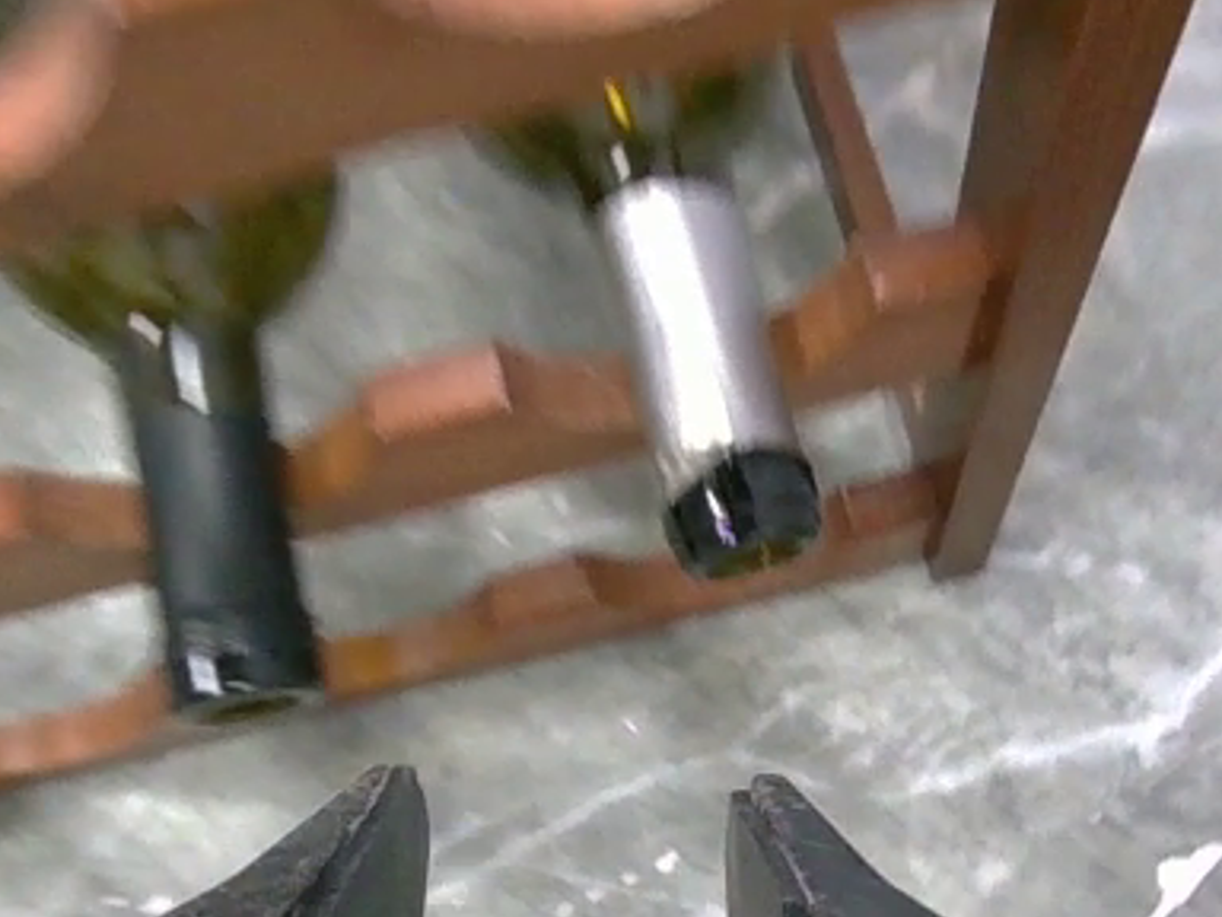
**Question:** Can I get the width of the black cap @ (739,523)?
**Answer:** 1.1 inches

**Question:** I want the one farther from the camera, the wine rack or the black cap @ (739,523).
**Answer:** the black cap

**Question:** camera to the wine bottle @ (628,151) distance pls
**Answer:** 10.1 inches

